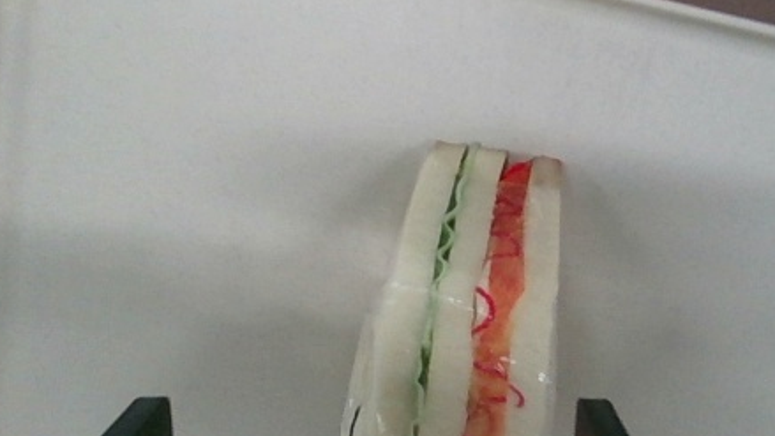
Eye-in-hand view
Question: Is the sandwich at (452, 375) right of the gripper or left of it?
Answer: right

